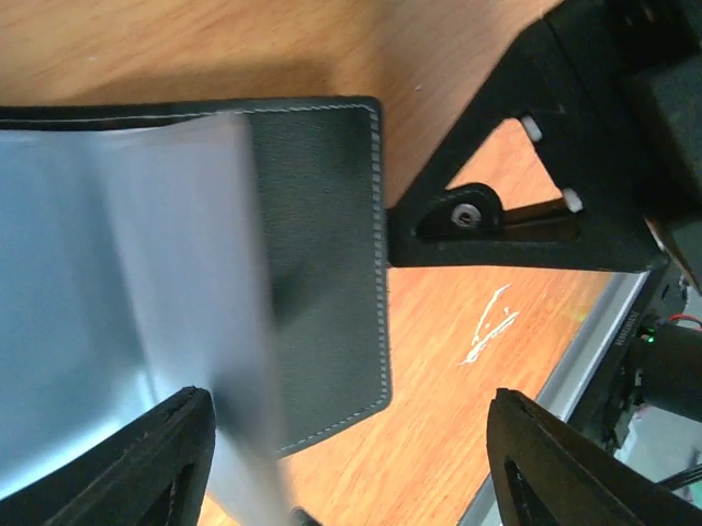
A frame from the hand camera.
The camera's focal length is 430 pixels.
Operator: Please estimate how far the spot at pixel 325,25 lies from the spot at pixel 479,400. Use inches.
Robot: approx. 7.2 inches
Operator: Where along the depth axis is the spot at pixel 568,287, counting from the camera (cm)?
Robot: approx. 26.0 centimeters
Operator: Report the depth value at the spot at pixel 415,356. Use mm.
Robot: approx. 182 millimeters
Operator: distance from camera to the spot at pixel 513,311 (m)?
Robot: approx. 0.225 meters
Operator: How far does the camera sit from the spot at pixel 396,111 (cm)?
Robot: approx. 15.6 centimeters
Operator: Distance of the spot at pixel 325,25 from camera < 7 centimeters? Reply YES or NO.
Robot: NO
